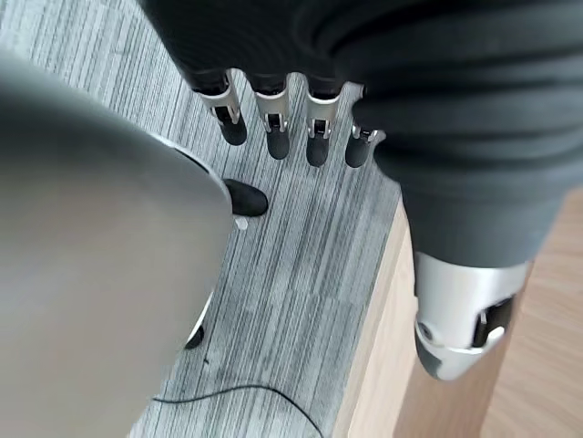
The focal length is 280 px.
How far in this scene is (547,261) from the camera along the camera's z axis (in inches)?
23.94

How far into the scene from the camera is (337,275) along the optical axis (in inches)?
25.26

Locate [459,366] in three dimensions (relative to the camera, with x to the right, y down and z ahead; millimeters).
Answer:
(44, 36, 78)

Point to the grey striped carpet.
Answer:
(301, 245)

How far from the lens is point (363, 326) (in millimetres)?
657

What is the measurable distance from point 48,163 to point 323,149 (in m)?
0.131

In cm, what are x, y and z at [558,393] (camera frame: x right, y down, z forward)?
(49.2, 30.0, 53.2)

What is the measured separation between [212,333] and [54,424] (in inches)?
21.00

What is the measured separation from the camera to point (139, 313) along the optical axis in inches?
4.84

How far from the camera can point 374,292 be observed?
647mm

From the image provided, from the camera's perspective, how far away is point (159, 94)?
0.547 meters

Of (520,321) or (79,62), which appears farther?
(520,321)

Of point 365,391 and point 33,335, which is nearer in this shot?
point 33,335

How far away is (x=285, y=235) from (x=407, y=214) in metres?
0.546

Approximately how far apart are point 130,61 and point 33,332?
618 mm

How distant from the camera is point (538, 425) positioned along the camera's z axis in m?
0.549

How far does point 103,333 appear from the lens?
0.107 metres

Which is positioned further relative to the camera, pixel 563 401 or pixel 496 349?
pixel 496 349
